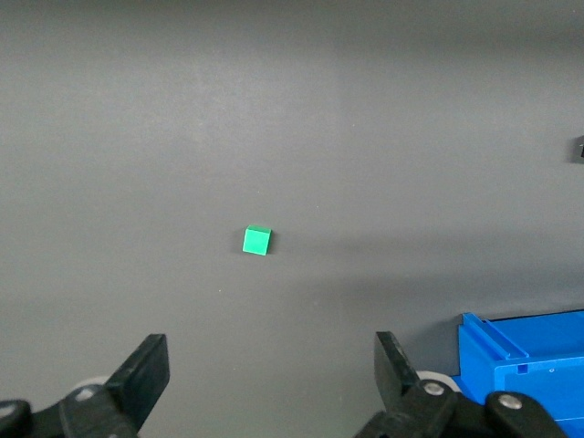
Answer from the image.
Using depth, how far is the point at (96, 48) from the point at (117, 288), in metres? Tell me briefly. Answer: The real-world distance between the point at (96, 48) and the point at (117, 288) is approximately 0.377 m.
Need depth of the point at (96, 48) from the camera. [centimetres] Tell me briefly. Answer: The z-distance from the camera to the point at (96, 48) is 52.7 cm.
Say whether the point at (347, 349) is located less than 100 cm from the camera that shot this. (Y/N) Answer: Y.
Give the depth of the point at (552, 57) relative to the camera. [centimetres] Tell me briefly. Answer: The point at (552, 57) has a depth from the camera of 52.5 cm.
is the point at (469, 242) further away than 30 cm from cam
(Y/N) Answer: Y.
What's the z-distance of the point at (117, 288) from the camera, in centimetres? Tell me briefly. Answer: In this image, the depth of the point at (117, 288) is roughly 58.9 cm.
